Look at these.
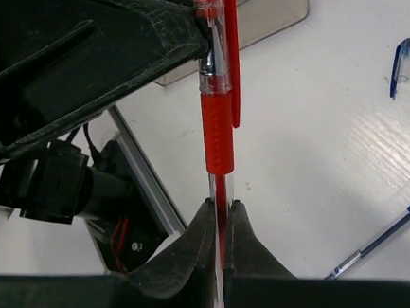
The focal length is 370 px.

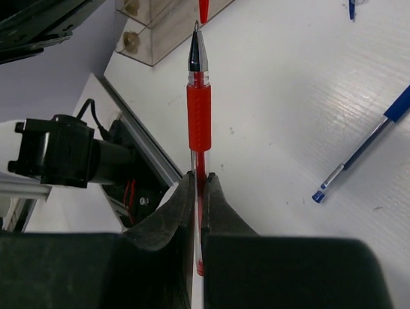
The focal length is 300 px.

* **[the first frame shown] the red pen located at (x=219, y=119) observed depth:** 0.122 m
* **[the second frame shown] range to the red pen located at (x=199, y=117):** 0.123 m
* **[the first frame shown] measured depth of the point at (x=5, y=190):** 0.380 m
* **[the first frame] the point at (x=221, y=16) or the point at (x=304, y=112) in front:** The point at (x=221, y=16)
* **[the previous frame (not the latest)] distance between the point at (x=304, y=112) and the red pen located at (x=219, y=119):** 0.244 m
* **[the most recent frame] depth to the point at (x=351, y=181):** 0.226 m
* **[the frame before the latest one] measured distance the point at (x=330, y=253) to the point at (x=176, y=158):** 0.227 m
